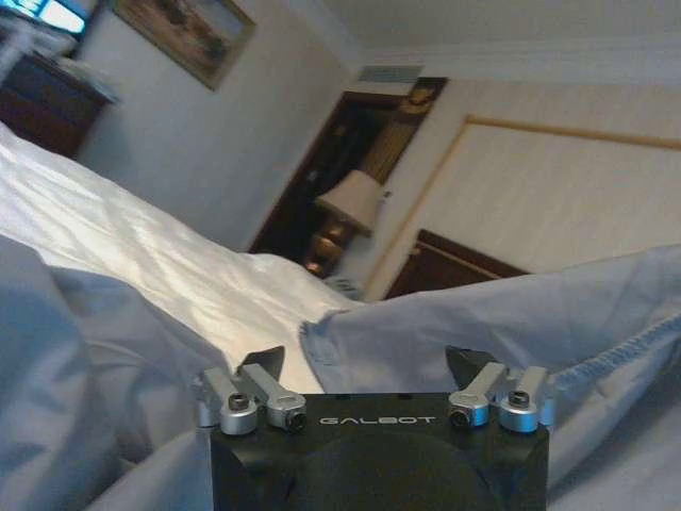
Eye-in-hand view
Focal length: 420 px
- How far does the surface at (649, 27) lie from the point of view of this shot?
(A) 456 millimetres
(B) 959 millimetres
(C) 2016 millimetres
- (C) 2016 millimetres
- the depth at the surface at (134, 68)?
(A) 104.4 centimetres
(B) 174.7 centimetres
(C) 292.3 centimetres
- (C) 292.3 centimetres
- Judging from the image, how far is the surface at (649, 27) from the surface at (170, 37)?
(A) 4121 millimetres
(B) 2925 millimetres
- (B) 2925 millimetres
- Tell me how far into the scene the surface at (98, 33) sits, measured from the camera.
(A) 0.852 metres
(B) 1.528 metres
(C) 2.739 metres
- (C) 2.739 metres
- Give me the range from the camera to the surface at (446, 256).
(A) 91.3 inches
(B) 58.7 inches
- (A) 91.3 inches
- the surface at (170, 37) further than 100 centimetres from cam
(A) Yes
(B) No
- (A) Yes
